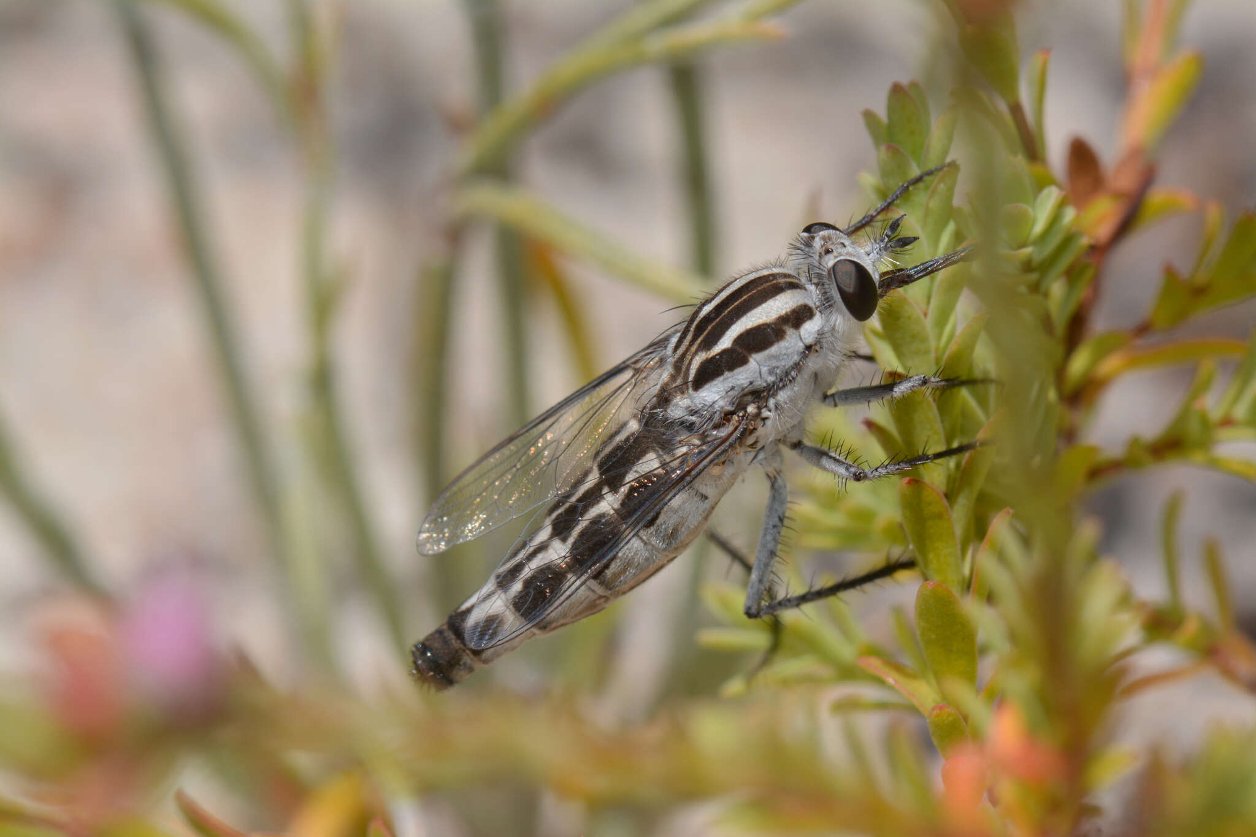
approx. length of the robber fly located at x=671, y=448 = 1.0 inches
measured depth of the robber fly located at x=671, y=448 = 2.2 inches
